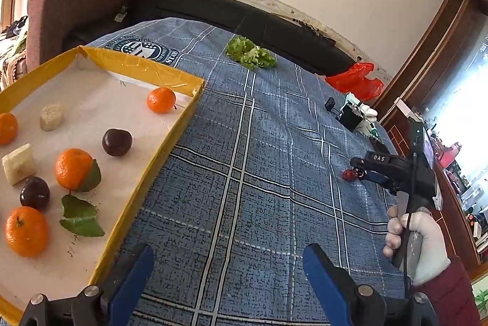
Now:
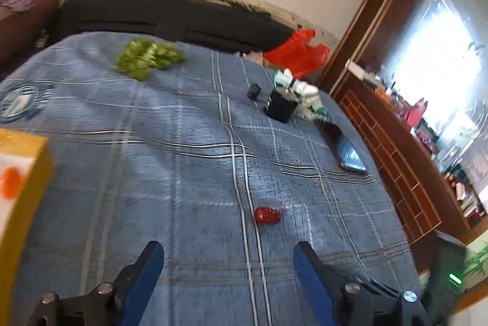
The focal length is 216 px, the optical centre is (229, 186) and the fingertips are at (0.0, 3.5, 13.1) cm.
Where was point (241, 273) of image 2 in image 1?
[330, 211]
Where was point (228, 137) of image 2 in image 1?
[317, 129]
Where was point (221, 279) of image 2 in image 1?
[319, 210]
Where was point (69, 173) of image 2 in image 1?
[212, 114]
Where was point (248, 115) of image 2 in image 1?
[328, 118]
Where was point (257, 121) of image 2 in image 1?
[335, 124]
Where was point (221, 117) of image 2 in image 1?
[311, 115]
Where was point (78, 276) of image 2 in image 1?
[223, 179]
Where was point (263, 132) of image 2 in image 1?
[339, 132]
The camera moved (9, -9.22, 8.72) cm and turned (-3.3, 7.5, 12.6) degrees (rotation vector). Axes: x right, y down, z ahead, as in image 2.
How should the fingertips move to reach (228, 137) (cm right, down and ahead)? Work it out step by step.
Match in image 1: (317, 129)
Lens distortion: too large to triangulate
Estimated depth ≈ 29.3 cm
Right of the camera = (x - centre x) * depth / focal length = (228 - 229) * 29.3 / 216 = -0.1 cm
Down from the camera = (y - centre y) * depth / focal length = (137 - 186) * 29.3 / 216 = -6.6 cm
Offset = (right, down, depth) - fingertips = (-0.1, -6.6, 29.3) - (0.0, 3.5, 13.1) = (-0.1, -10.1, 16.2) cm
Between the fingers? no
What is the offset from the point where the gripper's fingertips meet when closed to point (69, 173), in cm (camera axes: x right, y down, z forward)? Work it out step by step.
Match in image 1: (212, 114)
Lens distortion: too large to triangulate
Estimated depth ≈ 19.0 cm
Right of the camera ≈ -17.6 cm
Down from the camera ≈ -1.4 cm
Offset = (right, down, depth) - fingertips = (-17.6, -1.4, 19.0) - (0.0, 3.5, 13.1) = (-17.6, -4.9, 5.9) cm
Between the fingers? no
